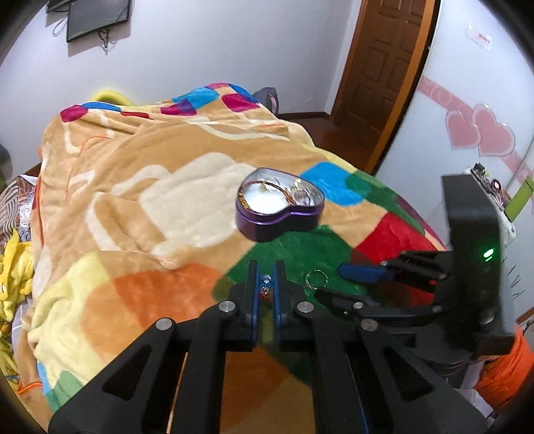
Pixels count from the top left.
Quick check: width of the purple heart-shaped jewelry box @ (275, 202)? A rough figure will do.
about 0.09 m

